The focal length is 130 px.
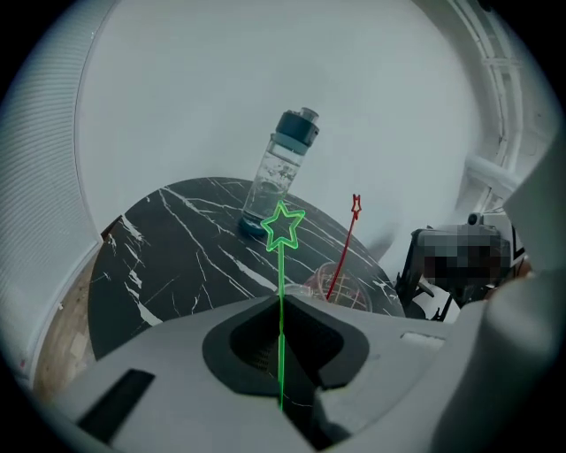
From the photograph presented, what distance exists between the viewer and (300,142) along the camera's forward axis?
7.66 inches

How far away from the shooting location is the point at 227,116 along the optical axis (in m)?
0.461

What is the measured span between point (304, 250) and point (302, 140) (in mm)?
247

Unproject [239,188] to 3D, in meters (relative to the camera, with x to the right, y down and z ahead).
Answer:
(-0.155, -0.139, 0.455)

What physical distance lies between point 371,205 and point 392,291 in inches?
28.28

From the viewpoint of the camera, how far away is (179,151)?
1.634 ft

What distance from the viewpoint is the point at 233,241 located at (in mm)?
251

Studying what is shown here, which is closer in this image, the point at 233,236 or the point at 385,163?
the point at 233,236

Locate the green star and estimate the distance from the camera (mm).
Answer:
[283, 226], 400 mm

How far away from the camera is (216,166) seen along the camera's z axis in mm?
579

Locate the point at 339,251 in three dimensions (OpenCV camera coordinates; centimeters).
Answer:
(18.7, 8.3, 41.9)

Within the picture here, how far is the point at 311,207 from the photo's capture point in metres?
0.654

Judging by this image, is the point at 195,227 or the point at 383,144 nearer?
the point at 195,227

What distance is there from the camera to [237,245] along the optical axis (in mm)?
246

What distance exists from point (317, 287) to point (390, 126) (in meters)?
1.025

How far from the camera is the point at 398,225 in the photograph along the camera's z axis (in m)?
1.103

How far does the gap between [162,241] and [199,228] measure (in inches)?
2.87
